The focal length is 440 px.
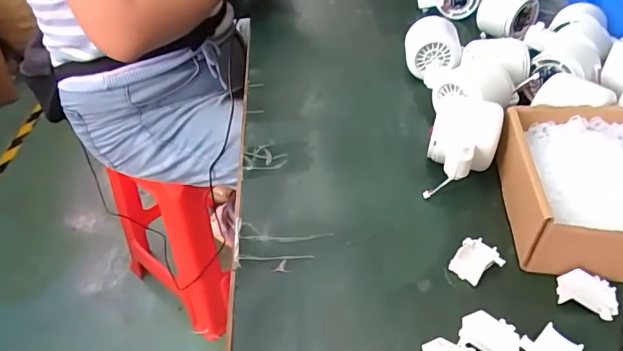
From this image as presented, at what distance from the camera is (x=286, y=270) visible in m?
0.312

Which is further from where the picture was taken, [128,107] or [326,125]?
[128,107]

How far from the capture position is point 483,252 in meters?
0.316

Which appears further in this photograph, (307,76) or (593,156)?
(307,76)

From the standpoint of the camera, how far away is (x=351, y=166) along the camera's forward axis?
15.15 inches

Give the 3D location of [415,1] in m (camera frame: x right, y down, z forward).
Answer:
(0.156, -0.261, 0.664)

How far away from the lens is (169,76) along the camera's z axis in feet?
2.288

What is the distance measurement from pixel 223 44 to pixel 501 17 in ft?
1.399

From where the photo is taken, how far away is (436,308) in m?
0.290

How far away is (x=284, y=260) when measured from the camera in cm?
31.7

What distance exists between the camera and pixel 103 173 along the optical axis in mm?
1141

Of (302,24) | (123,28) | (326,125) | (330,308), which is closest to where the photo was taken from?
(330,308)

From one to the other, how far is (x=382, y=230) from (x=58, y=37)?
0.579 metres

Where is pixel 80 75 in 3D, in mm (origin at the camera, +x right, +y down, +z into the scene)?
(-345, -149, 662)

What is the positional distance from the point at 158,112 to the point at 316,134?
386mm

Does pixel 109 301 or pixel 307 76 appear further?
pixel 109 301

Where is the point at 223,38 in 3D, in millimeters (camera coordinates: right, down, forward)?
(-147, -227, 737)

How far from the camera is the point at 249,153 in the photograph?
40.6cm

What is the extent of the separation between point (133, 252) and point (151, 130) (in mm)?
488

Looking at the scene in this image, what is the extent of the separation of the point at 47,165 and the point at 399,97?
1.500 meters

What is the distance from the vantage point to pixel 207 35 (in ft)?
2.422

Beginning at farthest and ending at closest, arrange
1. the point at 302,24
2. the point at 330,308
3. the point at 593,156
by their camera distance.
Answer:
the point at 302,24, the point at 593,156, the point at 330,308

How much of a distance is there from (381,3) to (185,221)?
54.2 centimetres
